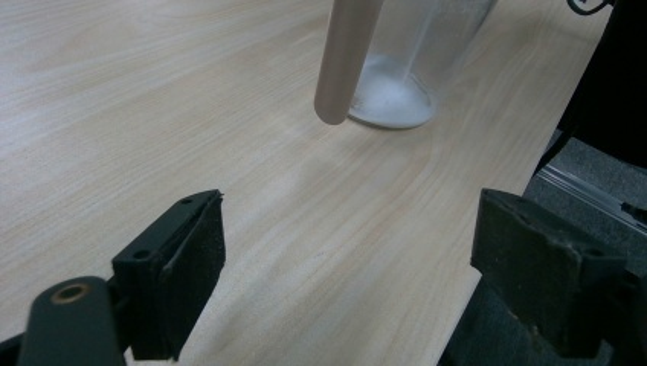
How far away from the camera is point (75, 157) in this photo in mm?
149

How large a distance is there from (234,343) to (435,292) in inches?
3.18

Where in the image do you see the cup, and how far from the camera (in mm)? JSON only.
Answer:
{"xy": [412, 69], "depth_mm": 160}

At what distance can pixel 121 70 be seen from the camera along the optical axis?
0.190 m

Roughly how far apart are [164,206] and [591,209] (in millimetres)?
1301

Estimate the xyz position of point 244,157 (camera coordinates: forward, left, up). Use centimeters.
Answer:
(16.5, 3.9, 1.3)

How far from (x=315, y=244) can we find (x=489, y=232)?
0.073 meters

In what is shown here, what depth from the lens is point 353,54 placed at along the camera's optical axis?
12.9cm

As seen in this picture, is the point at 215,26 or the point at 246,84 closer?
the point at 246,84

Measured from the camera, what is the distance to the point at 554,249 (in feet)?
0.212

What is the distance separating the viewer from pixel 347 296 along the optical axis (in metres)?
0.129

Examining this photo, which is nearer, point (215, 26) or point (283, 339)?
point (283, 339)

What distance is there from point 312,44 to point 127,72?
0.398 ft

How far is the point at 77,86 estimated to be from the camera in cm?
17.7

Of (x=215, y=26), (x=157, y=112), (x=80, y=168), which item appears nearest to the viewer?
(x=80, y=168)

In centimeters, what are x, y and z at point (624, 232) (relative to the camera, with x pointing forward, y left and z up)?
(101.0, -92.5, -15.1)

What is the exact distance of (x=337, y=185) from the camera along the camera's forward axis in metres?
0.163

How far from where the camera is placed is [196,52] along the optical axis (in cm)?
21.2
